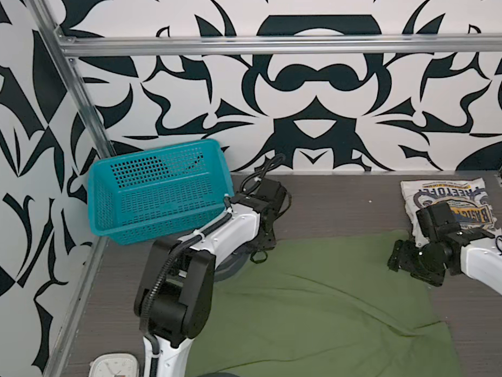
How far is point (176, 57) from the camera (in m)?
0.993
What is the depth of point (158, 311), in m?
0.564
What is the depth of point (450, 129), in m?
1.171
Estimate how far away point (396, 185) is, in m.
1.193
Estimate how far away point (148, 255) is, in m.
0.581
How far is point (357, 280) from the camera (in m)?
1.003
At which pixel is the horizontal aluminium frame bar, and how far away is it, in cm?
(386, 44), 94.5 cm
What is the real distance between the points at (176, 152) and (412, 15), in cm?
70.7
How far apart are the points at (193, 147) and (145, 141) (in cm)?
14.0
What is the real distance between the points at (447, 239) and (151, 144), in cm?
86.6
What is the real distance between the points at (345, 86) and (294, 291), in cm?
54.2
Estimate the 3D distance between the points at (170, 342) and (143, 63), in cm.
72.6
